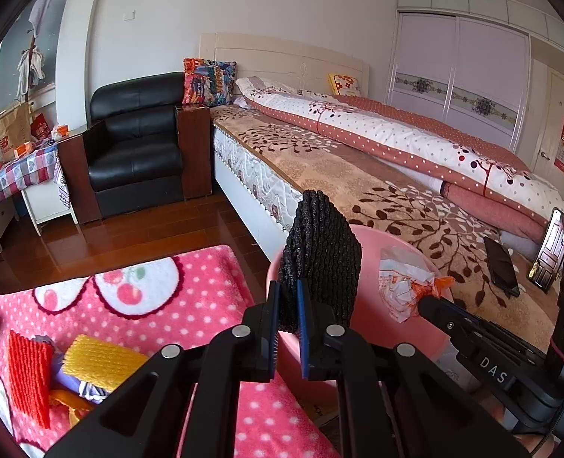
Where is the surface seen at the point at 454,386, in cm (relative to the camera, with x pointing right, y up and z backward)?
(5.1, -4.7, -4.1)

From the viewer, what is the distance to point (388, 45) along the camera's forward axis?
1.90 meters

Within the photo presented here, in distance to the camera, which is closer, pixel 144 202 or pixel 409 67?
pixel 144 202

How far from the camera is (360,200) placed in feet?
1.41

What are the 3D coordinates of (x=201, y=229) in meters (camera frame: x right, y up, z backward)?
(-0.401, -0.003, -1.098)

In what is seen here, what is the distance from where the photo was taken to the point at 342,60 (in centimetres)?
176.0

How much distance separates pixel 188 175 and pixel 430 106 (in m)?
2.56

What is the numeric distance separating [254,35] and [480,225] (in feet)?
6.27

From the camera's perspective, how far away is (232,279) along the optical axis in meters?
0.26

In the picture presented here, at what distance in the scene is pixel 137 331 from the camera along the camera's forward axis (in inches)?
7.30

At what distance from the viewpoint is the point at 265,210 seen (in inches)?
30.00

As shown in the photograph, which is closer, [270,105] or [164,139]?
[270,105]

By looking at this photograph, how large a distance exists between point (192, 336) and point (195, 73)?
161.5 centimetres

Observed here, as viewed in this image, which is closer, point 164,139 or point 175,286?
point 175,286

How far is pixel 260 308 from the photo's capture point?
9.4cm

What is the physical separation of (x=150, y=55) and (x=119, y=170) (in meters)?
1.01

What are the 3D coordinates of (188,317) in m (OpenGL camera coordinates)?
(-0.096, -0.091, -0.209)

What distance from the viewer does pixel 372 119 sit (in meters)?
0.60

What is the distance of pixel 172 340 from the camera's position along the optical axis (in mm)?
187

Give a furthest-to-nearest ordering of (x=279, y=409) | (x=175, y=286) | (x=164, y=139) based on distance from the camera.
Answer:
1. (x=164, y=139)
2. (x=175, y=286)
3. (x=279, y=409)

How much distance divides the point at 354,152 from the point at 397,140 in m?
0.15

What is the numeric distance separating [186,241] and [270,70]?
1.48 meters

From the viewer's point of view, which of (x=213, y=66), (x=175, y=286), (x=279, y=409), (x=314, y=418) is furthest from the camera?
(x=213, y=66)
